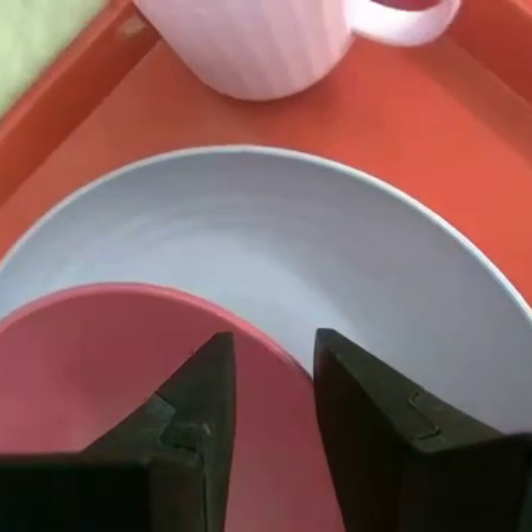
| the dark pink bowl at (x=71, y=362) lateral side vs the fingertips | left |
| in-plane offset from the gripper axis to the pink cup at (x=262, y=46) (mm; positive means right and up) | 1, 69 |
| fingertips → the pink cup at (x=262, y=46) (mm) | 108 |
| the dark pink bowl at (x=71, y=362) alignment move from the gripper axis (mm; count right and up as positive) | -60, -26 |
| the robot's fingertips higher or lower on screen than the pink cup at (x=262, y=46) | lower |
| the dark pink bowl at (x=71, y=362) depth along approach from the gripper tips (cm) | 3.6 |
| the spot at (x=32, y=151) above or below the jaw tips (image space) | above |
